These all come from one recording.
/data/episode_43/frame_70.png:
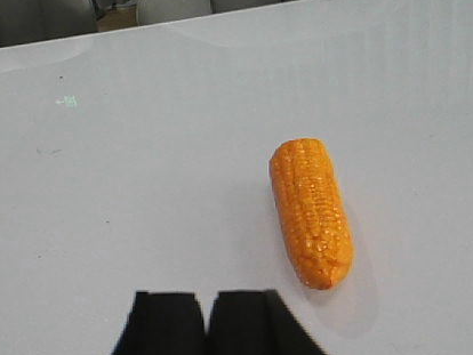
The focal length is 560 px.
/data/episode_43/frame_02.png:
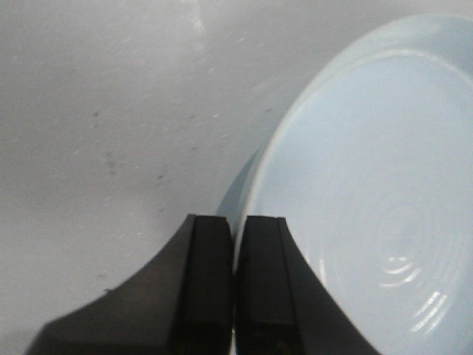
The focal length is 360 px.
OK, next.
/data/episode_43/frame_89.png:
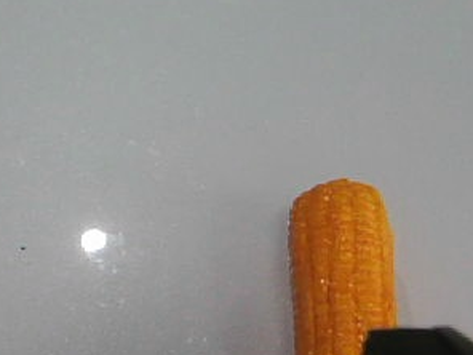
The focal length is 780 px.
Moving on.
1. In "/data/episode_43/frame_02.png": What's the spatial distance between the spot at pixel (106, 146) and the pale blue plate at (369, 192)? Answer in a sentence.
distance from the spot at pixel (106, 146) to the pale blue plate at (369, 192) is roughly 11.9cm
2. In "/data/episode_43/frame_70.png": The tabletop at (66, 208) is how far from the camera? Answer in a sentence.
The distance between the lens and the tabletop at (66, 208) is 45.9cm.
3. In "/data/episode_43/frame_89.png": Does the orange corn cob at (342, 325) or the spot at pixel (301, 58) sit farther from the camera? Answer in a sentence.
Of the orange corn cob at (342, 325) and the spot at pixel (301, 58), the more distant from the viewpoint is the spot at pixel (301, 58).
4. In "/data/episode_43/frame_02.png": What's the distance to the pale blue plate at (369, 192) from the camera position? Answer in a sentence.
Seen from the camera, the pale blue plate at (369, 192) lies at a depth of 16.9cm.
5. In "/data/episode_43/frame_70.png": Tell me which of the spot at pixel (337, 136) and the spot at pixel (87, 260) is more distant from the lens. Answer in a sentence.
Seen from the camera, of the spot at pixel (337, 136) and the spot at pixel (87, 260) the further one is the spot at pixel (337, 136).
